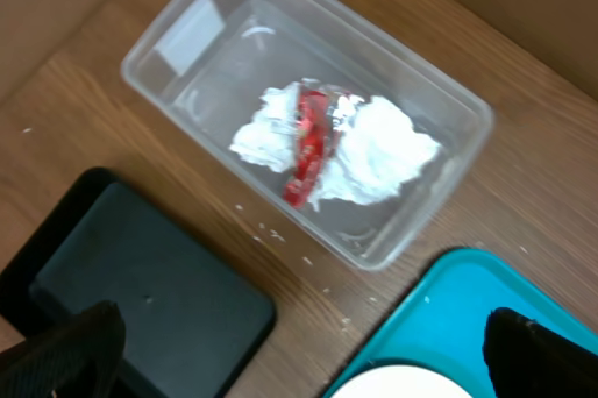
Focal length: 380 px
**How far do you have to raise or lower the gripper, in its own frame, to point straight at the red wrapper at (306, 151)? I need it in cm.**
Down by 6.6 cm.

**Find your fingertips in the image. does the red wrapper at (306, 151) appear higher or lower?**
Higher.

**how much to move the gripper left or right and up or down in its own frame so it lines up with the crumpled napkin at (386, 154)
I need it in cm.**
Right by 8.8 cm, down by 7.6 cm.

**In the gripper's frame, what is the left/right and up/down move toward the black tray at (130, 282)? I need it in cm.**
Left by 20.0 cm, down by 21.2 cm.

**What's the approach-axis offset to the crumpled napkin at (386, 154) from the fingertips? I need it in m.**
Approx. 0.321 m.

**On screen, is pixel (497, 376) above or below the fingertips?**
Below.

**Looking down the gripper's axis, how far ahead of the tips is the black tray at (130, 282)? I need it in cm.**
Approx. 26.8 cm.

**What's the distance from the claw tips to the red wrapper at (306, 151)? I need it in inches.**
Approx. 12.1 in.

